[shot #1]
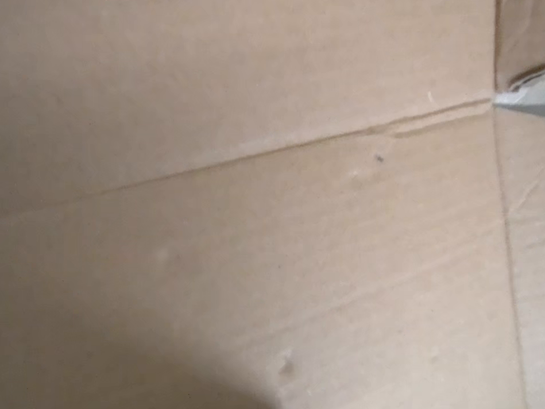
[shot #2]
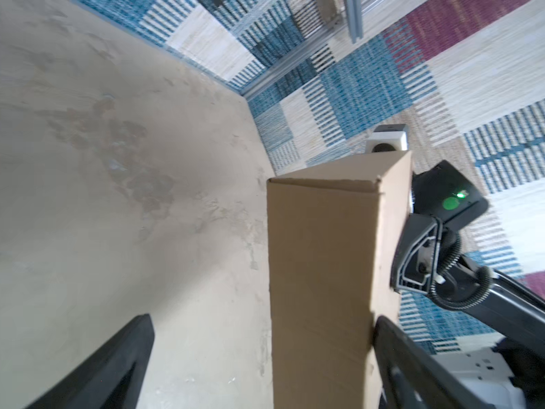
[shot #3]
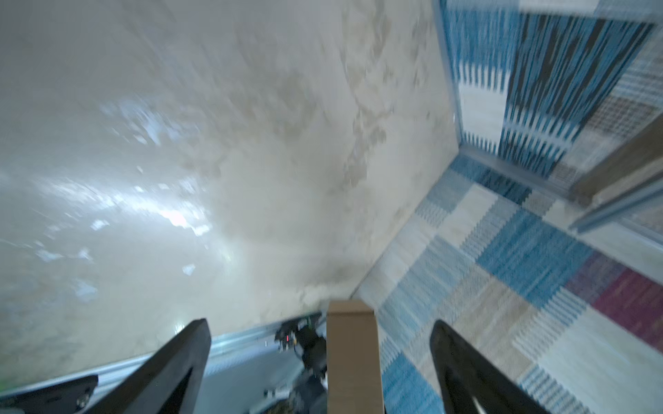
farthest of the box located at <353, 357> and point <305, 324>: point <305, 324>
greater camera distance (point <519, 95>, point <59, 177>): point <519, 95>
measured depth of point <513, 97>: 51.6 cm
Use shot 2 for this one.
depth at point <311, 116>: 75.7 cm
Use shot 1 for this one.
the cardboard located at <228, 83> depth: 8.8 cm
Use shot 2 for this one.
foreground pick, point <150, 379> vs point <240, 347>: point <150, 379>
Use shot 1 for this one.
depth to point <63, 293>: 7.7 cm
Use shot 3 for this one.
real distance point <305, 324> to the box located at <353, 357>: 56.6 cm
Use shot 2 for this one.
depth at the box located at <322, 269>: 10.5 cm
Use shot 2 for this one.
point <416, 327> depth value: 71.0 cm
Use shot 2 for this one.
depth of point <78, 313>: 20.7 cm
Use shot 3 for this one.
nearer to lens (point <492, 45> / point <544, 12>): point <544, 12>
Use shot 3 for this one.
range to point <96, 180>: 22.4 cm
